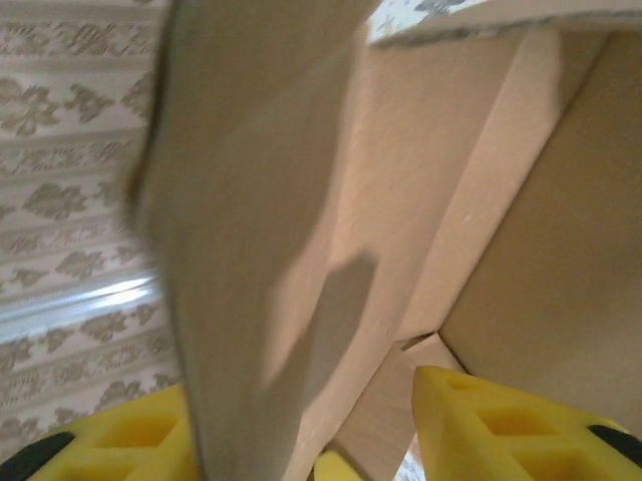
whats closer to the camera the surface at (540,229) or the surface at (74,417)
the surface at (540,229)

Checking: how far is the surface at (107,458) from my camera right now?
roughly 59 millimetres

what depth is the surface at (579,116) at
roughly 211 millimetres

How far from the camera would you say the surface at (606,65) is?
roughly 195 millimetres

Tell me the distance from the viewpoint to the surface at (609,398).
roughly 231 millimetres

